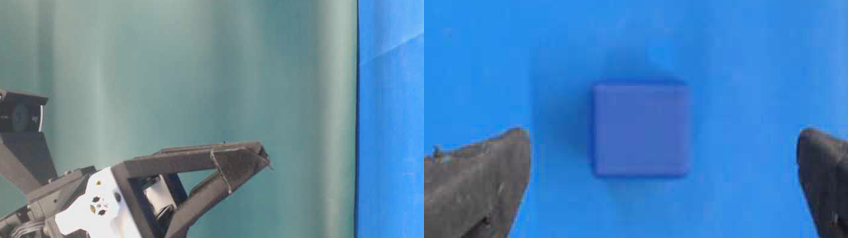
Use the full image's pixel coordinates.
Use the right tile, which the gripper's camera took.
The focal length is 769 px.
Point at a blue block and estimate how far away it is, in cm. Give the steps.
Location: (640, 128)
Edges: (590, 127), (690, 127)
Size in pixels = 690 − 590 = 100 px
True size ≈ 4.0 cm
Depth = focal length × true size ÷ size in pixels = 769 × 4.0 ÷ 100 = 30.8 cm
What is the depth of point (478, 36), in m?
0.345
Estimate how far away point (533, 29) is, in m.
0.345
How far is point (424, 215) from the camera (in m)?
0.114
